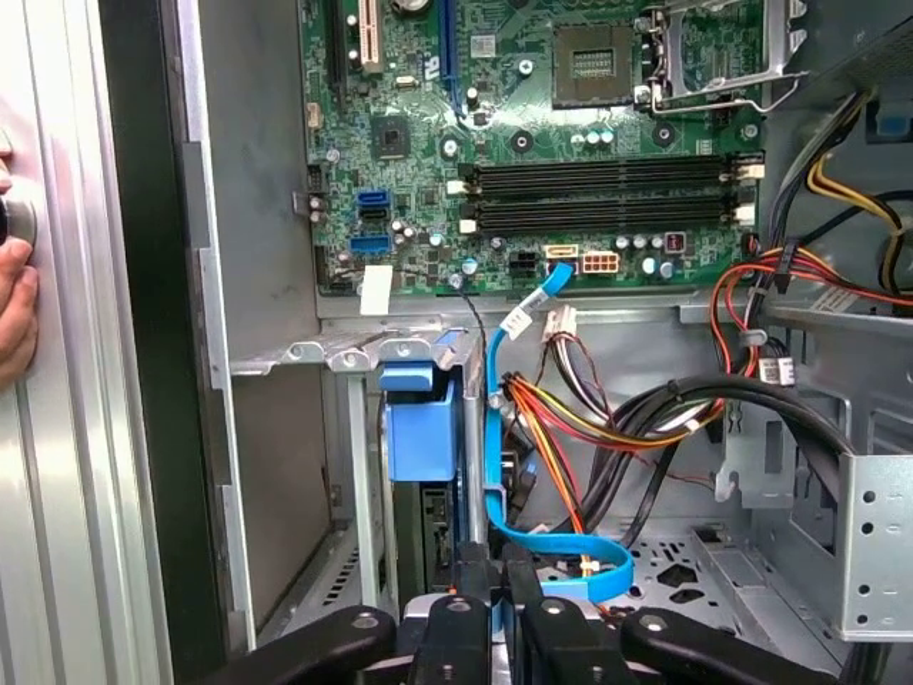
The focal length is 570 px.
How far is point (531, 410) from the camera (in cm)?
27.9
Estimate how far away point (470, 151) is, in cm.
31.0
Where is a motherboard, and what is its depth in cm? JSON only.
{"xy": [487, 146], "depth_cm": 30.9}
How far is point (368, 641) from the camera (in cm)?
10.0
